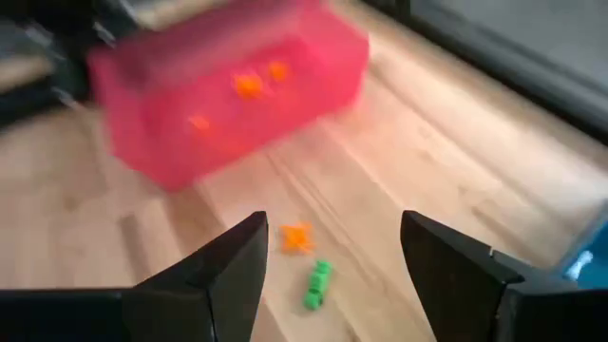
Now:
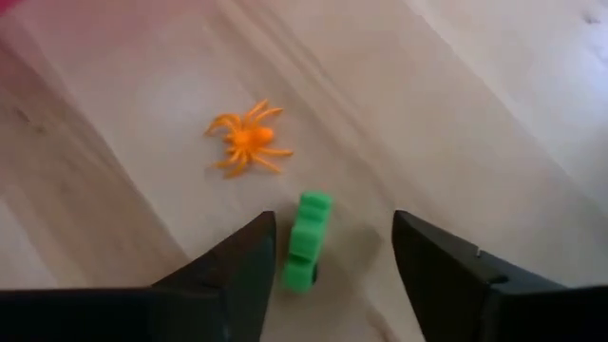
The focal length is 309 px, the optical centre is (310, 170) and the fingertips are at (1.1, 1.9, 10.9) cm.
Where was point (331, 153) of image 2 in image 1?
[334, 247]
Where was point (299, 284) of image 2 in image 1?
[313, 303]
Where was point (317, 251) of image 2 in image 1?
[322, 288]
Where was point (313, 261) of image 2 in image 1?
[320, 292]
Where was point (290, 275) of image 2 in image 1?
[308, 298]
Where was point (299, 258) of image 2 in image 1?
[313, 290]
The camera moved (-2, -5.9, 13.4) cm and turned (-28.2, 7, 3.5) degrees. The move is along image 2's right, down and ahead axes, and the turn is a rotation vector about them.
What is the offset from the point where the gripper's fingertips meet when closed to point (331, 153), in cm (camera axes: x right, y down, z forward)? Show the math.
Match in image 1: (334, 247)
Lens distortion: small
Without the rotation = (334, 247) rotated by (28.2, -7, -3.5) degrees = (295, 91)
Disparity in y = 91 - 153 = -62 px
Pixels from centre = 91 - 170 = -79 px
Depth = (focal length * move down - pixels from centre * move ahead) / disparity = (309 * (-5.9) - (-79) * 13.4) / (-62) = (-1823.1 - (-1058.6)) / (-62) = -764.5 / (-62) = 12.3 cm
Right of the camera = (x - centre x) * depth / focal length = (331 - 310) * 12.3 / 309 = 0.8 cm
Down from the camera = (y - centre y) * depth / focal length = (153 - 170) * 12.3 / 309 = -0.7 cm
From the fingertips = (right, down, depth) - fingertips = (0.8, -0.7, 12.3) - (1.1, 1.9, 10.9) = (-0.3, -2.6, 1.4) cm
Would closing now pinch that exact spot? no
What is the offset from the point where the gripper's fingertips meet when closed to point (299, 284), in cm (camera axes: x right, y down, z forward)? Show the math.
Match in image 1: (313, 303)
Lens distortion: small
Without the rotation = (313, 303) rotated by (28.2, -7, -3.5) degrees = (279, 144)
Disparity in y = 144 - 284 = -140 px
Pixels from centre = 144 - 170 = -26 px
Depth = (focal length * move down - pixels from centre * move ahead) / disparity = (309 * (-5.9) - (-26) * 13.4) / (-140) = (-1823.1 - (-348.4)) / (-140) = -1474.7 / (-140) = 10.5 cm
Right of the camera = (x - centre x) * depth / focal length = (299 - 310) * 10.5 / 309 = -0.4 cm
Down from the camera = (y - centre y) * depth / focal length = (284 - 170) * 10.5 / 309 = 3.9 cm
From the fingertips = (right, down, depth) - fingertips = (-0.4, 3.9, 10.5) - (1.1, 1.9, 10.9) = (-1.5, 2.0, -0.4) cm
Would closing now pinch that exact spot? maybe
